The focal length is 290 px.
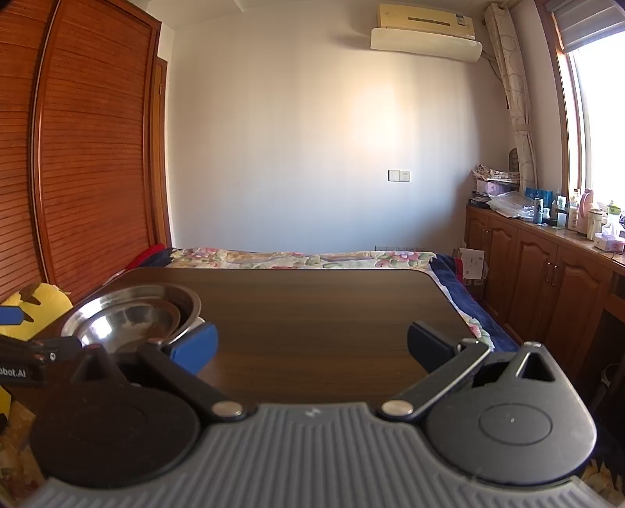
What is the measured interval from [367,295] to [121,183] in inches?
48.87

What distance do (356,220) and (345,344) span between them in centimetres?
193.4

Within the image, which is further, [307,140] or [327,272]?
[307,140]

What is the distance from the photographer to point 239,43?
1876 mm

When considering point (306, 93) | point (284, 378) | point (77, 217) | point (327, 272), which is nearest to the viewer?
point (284, 378)

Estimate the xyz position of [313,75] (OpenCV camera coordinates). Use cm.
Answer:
(-1.4, -140.4, 191.5)

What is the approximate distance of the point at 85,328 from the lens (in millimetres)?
257

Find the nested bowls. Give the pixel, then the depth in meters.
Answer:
(132, 316), 0.284 meters

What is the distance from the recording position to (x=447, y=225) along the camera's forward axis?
2.109m

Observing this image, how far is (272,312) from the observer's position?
15.44 inches

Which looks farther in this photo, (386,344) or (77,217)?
(77,217)

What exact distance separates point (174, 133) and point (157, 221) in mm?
1221

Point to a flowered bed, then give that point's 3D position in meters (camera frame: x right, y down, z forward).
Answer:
(296, 257), at (-0.098, 0.000, 1.492)

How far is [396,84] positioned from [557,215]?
1.475 m

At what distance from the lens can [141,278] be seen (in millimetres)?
512

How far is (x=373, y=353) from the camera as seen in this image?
300 millimetres

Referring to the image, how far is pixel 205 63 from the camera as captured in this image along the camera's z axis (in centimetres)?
194.4

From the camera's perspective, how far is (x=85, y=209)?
881mm

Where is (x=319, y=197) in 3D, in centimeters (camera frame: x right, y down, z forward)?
(2.7, -45.7, 217.7)
